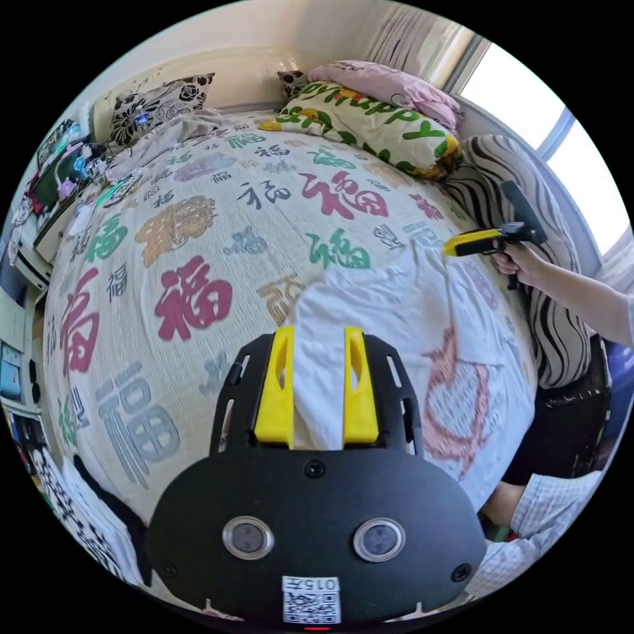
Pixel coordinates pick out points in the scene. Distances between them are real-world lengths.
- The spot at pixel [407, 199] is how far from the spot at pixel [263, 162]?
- 50.1 cm
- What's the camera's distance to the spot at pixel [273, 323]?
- 27.8 cm
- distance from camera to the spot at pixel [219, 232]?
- 31.7 cm
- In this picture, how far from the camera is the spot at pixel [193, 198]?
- 34.6 cm
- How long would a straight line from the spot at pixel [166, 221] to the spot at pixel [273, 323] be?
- 38.3 cm
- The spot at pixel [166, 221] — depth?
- 30.9 cm
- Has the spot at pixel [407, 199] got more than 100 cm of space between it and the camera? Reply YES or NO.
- NO
